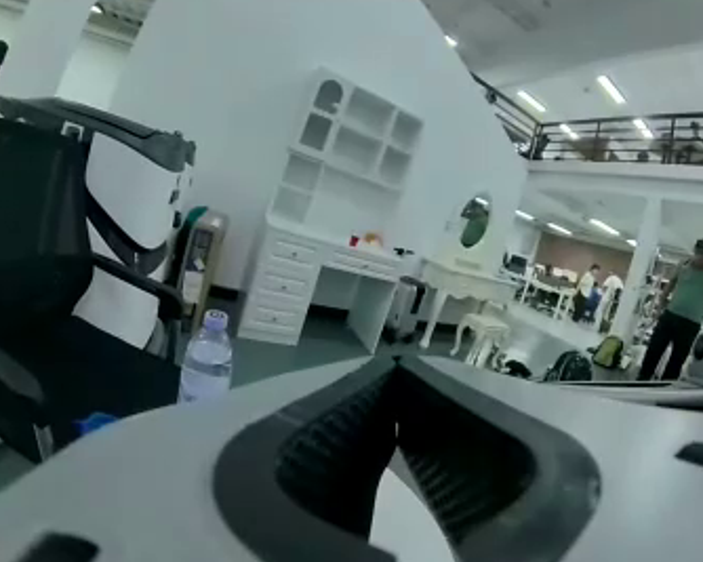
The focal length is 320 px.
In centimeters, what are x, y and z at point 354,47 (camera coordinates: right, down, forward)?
(-1.5, -181.0, 204.2)

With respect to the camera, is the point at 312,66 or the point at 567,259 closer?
the point at 312,66

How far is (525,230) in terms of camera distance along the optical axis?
5.920 meters

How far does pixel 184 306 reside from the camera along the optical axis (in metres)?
0.886

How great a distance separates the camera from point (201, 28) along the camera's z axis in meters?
1.693

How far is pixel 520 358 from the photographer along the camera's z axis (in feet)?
10.102

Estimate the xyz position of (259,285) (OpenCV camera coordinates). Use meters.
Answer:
(-0.552, 0.035, 1.932)

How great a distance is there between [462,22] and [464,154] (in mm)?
5085

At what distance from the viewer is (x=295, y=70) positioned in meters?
1.993

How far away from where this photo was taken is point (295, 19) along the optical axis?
1843 millimetres

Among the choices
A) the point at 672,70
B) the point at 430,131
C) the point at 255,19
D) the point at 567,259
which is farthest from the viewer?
the point at 567,259

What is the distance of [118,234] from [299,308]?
1258 mm

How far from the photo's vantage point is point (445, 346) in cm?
289.5

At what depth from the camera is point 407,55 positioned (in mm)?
2188

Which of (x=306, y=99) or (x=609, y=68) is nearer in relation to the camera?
(x=306, y=99)

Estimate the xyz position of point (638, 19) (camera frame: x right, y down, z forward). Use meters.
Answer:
(4.881, -4.149, 2.846)

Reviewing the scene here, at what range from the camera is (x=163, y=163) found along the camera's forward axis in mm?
972

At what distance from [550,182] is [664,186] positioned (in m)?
1.905

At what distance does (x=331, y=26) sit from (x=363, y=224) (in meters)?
1.611

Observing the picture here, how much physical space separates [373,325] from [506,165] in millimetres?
2166

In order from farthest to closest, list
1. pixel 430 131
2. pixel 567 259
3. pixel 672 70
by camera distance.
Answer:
pixel 567 259
pixel 672 70
pixel 430 131

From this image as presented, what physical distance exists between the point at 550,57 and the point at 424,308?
5.833 meters
